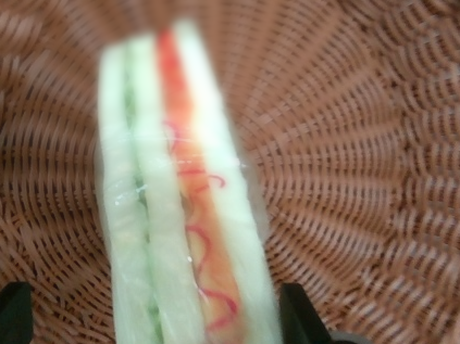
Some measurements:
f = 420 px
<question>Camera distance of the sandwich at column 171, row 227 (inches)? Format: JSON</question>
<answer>{"result_in": 5.4}</answer>
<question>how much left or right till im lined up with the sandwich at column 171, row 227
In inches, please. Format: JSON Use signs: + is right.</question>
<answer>{"right_in": 0.2}</answer>
